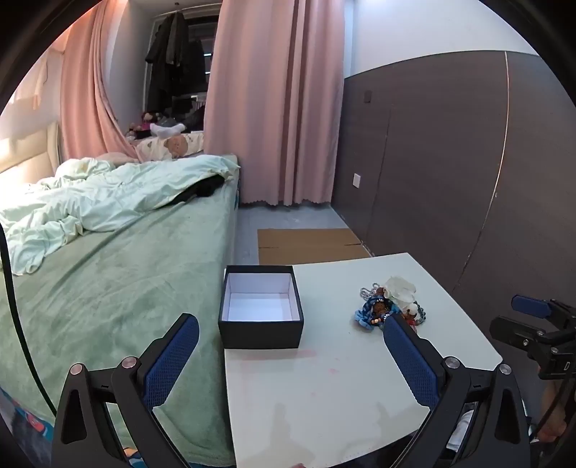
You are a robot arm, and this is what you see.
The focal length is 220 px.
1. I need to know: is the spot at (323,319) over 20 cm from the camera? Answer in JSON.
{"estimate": true}
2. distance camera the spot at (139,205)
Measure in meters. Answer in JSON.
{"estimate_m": 0.59}
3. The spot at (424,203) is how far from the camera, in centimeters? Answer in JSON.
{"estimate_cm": 83}
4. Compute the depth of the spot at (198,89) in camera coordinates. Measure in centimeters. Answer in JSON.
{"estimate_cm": 180}
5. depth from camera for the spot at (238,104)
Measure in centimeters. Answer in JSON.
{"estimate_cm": 133}
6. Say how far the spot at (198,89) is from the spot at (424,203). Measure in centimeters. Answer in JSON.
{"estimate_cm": 243}
